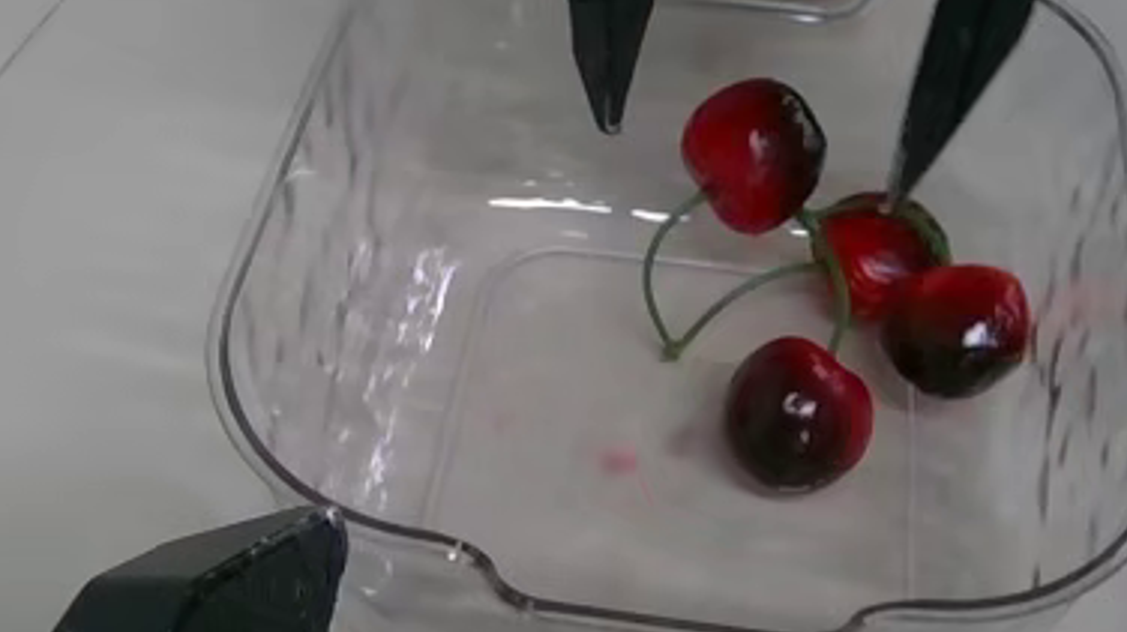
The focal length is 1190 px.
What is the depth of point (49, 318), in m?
0.271
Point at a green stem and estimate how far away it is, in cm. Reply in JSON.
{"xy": [672, 351], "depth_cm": 27.4}
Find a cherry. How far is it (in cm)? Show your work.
Position in the image: (798, 414)
Opposite edges: (741, 364), (847, 470)
Span in pixels = sqrt((847 - 741)^2 + (470 - 364)^2) = 150 px
Physical span: about 3.1 cm
Distance = focal length * physical span / span in pixels = 1190 * 3.1 / 150 = 24.6 cm
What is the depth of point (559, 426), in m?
0.263
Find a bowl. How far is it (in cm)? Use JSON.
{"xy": [439, 369], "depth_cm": 26.9}
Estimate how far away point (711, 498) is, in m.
0.255
